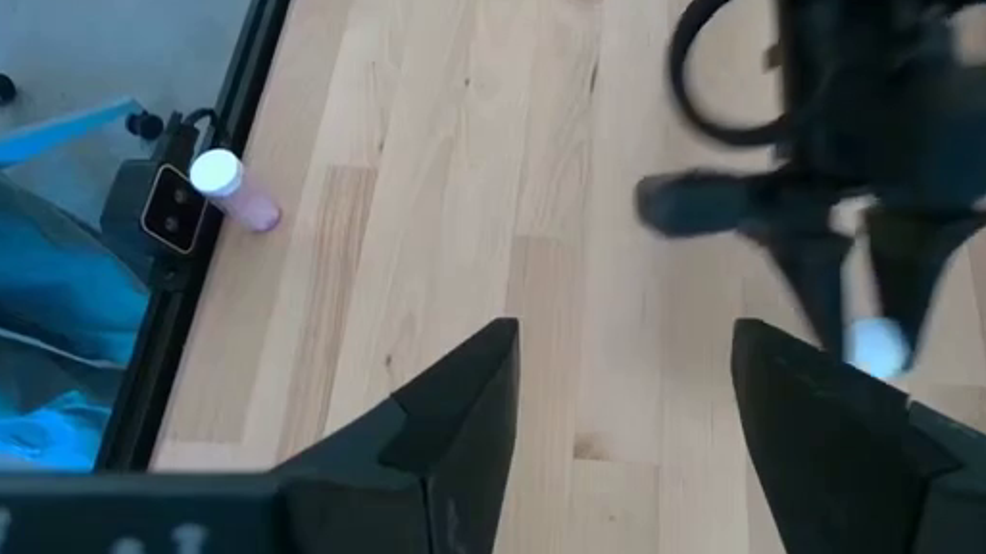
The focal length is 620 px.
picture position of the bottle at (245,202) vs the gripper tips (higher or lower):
higher
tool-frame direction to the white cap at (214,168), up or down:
down
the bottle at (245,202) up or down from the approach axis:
down
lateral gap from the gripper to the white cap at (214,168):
left: 8 inches
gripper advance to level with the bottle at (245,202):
10 inches
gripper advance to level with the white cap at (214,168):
9 inches
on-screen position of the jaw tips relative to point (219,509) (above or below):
above
